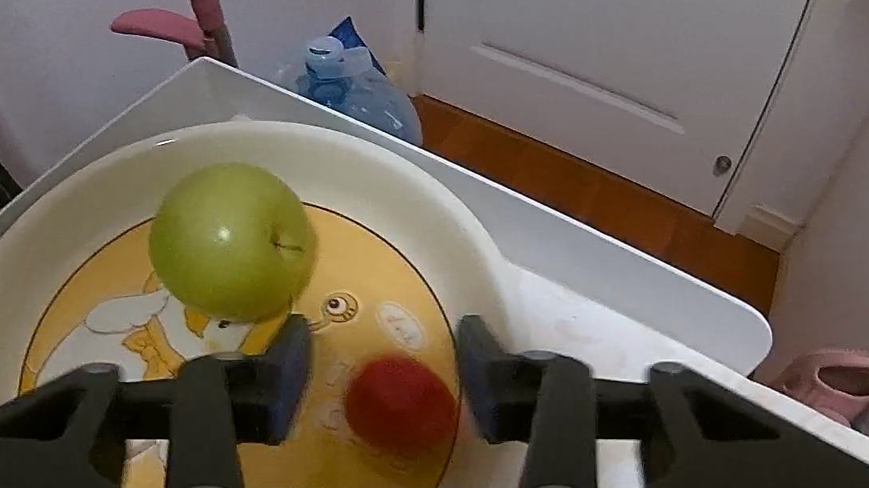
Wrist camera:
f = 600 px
Which way, up or down in the image, would the white tray located at (610, 250) have to slide to end up at the small red fruit located at (402, 405)? down
To reach the white tray located at (610, 250), which way would the green apple located at (231, 237) need to slide across the image, right or left? right
Toward the small red fruit located at (402, 405): must the green apple located at (231, 237) shift left or right in the frame? right
In the photo, compared with the small red fruit located at (402, 405), is the green apple located at (231, 237) down or up? up
Considering only width, is the green apple located at (231, 237) too wide to pass between fingers opened to 40 millimeters? yes
